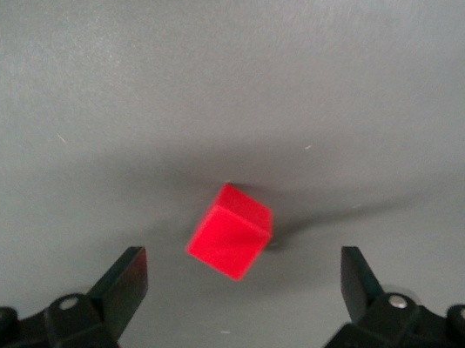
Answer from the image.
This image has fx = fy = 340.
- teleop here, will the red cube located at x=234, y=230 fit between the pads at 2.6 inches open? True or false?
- true
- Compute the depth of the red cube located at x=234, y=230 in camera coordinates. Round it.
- approx. 18 centimeters
